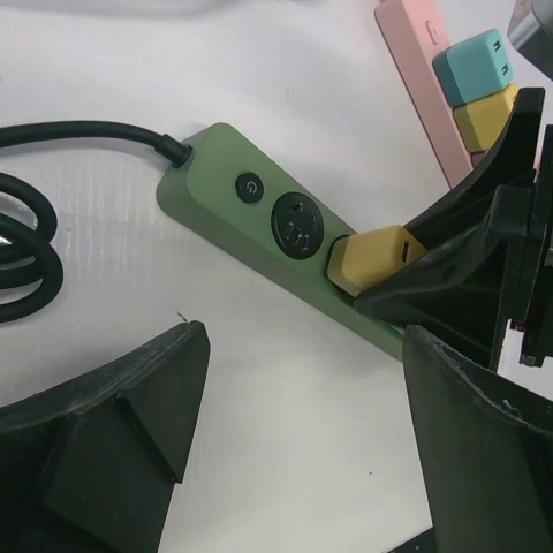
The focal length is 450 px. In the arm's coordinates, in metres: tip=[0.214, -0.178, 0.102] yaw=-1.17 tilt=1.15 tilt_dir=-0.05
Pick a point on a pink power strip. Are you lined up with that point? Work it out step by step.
Pink power strip: at (410, 23)
Going straight down, the gripper lands at: (170, 323)
Offset right in the picture: about 0.166 m
Offset up in the picture: about 0.221 m
Picture right, in the arm's axes = (cos(yaw), sin(yaw)) = (cos(-1.17), sin(-1.17)) = (0.390, -0.921)
Picture up, in the arm's axes = (-sin(yaw), cos(yaw)) = (0.921, 0.390)
Move = offset right * picture right + offset up * picture up = 0.166 * (0.390, -0.921) + 0.221 * (0.921, 0.390) = (0.268, -0.067) m
Target = tip + move = (0.214, -0.178) + (0.268, -0.067) = (0.482, -0.245) m
Distance to move = sqrt(0.268^2 + (-0.067)^2) = 0.276 m
Lined up (within 0.02 m)? 0.276 >= 0.02, so no
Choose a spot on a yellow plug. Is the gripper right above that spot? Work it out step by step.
Yellow plug: at (364, 259)
Going straight down, the gripper lands at: (170, 323)
Offset right in the picture: about 0.075 m
Offset up in the picture: about 0.033 m
Picture right, in the arm's axes = (cos(yaw), sin(yaw)) = (cos(-1.17), sin(-1.17)) = (0.390, -0.921)
Picture up, in the arm's axes = (-sin(yaw), cos(yaw)) = (0.921, 0.390)
Move = offset right * picture right + offset up * picture up = 0.075 * (0.390, -0.921) + 0.033 * (0.921, 0.390) = (0.060, -0.056) m
Target = tip + move = (0.214, -0.178) + (0.060, -0.056) = (0.274, -0.234) m
Distance to move = sqrt(0.060^2 + (-0.056)^2) = 0.082 m
Lined up (within 0.02 m)? 0.082 >= 0.02, so no
